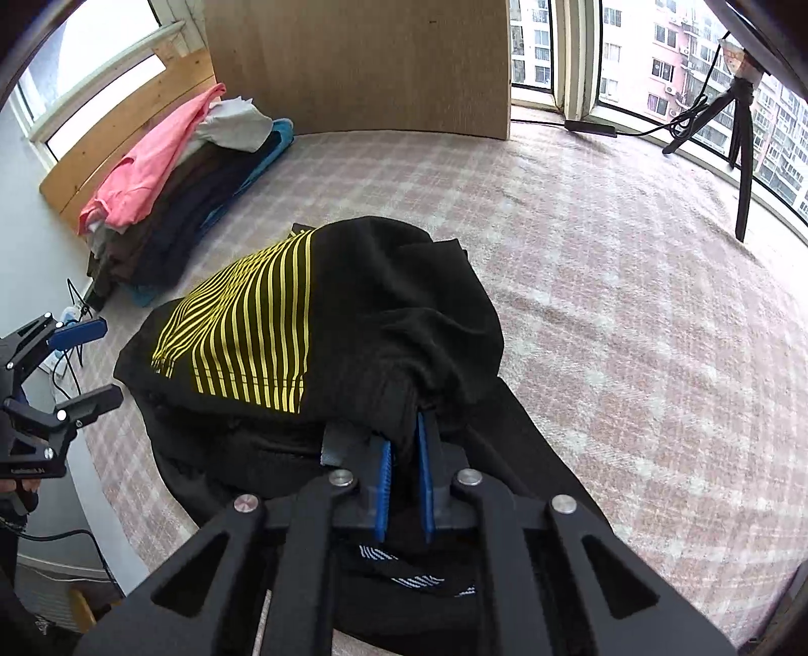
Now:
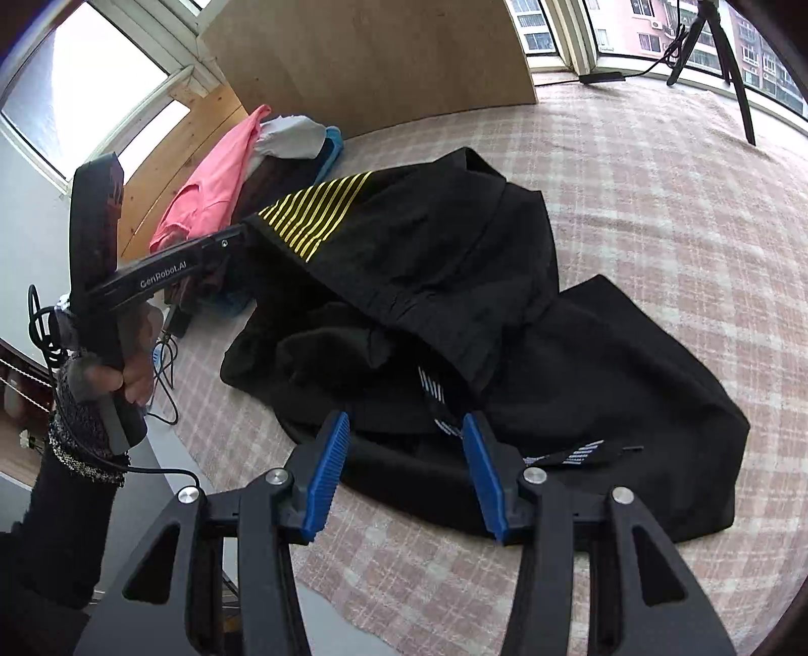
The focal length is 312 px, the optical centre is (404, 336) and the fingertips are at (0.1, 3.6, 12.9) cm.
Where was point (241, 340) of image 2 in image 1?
[134, 344]
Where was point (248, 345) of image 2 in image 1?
[139, 351]
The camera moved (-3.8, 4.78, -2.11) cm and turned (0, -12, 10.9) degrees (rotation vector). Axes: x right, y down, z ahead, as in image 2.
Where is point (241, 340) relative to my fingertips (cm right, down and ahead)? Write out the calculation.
In image 1: (134, 344)
Lens distortion: too large to triangulate
Depth by eye ≈ 28.3 cm
Right of the camera ≈ -16.4 cm
Down from the camera ≈ 0.4 cm
Offset = (right, down, depth) - fingertips = (-16.4, 0.4, 28.3) - (0.1, 3.6, 12.9) = (-16.5, -3.2, 15.4) cm
Between the fingers? no
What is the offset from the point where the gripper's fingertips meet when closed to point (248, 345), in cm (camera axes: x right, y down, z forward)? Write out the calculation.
In image 1: (139, 351)
Lens distortion: too large to triangulate
Depth by eye ≈ 27.5 cm
Right of the camera ≈ -15.1 cm
Down from the camera ≈ 0.9 cm
Offset = (right, down, depth) - fingertips = (-15.1, 0.9, 27.5) - (0.1, 3.6, 12.9) = (-15.2, -2.7, 14.6) cm
Between the fingers? no
